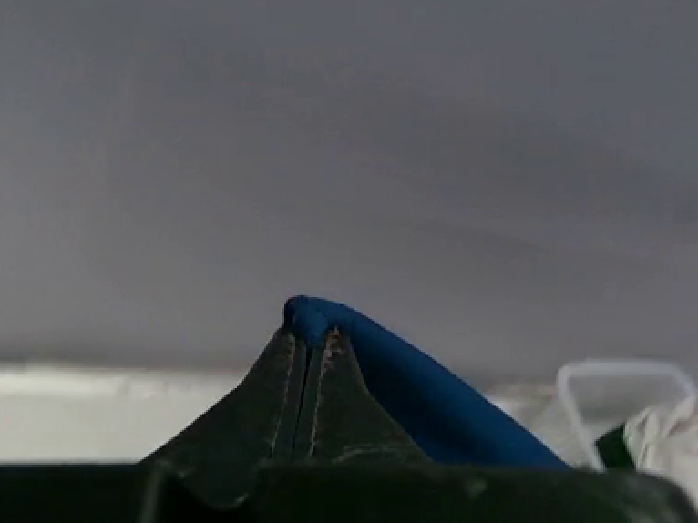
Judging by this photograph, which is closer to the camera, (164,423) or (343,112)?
(343,112)

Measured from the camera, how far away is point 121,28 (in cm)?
38.5

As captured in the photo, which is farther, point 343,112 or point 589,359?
point 589,359

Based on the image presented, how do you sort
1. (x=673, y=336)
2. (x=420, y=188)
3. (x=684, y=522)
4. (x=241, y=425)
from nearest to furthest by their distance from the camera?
(x=684, y=522) → (x=241, y=425) → (x=420, y=188) → (x=673, y=336)

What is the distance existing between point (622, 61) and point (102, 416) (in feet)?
1.70

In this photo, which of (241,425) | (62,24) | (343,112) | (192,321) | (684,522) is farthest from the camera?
(192,321)

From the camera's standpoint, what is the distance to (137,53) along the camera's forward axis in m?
0.40

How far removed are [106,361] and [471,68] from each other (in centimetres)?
42.7

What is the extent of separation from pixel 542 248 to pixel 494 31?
274 millimetres

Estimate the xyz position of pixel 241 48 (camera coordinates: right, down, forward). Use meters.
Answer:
(-0.062, -0.123, 0.412)

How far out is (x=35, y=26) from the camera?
372 millimetres

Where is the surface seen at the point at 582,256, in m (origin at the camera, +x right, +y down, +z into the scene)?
(0.226, -0.005, 0.695)

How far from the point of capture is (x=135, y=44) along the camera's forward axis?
0.40m

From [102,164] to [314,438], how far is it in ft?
1.36

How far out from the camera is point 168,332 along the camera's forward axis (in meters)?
0.65

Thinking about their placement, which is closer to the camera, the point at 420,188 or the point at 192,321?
the point at 420,188

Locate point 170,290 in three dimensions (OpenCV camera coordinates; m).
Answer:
(-0.149, 0.024, 0.595)

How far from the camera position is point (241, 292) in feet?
2.04

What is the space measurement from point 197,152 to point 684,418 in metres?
0.71

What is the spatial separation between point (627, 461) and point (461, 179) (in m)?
0.49

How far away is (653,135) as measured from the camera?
564 mm

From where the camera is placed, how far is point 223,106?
0.44m

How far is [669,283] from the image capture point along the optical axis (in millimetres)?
787
